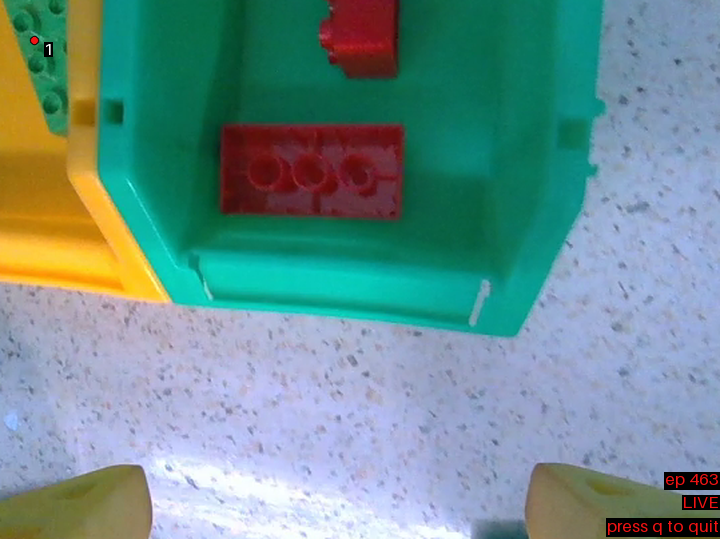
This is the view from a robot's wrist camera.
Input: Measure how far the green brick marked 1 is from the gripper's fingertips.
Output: approx. 0.203 m
